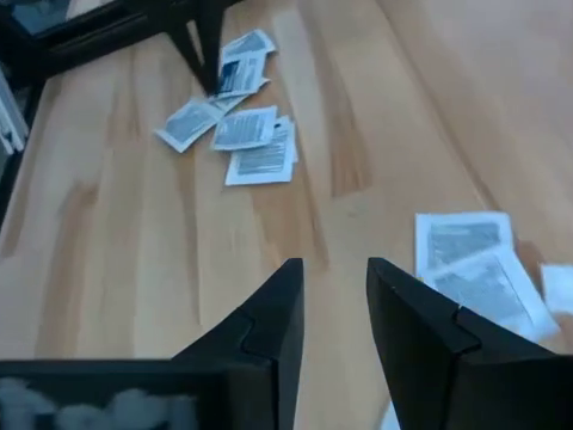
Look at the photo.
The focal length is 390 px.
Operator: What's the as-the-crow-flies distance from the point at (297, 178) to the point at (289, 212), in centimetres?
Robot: Approx. 2.7 centimetres
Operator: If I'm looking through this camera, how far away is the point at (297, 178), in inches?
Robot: Approx. 10.8 inches
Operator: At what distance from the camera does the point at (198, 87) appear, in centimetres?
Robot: Approx. 36.5 centimetres
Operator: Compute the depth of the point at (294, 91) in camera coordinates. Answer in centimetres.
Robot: Approx. 32.1 centimetres
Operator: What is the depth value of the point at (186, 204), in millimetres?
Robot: Approx. 295 millimetres
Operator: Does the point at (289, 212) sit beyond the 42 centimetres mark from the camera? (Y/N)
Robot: N
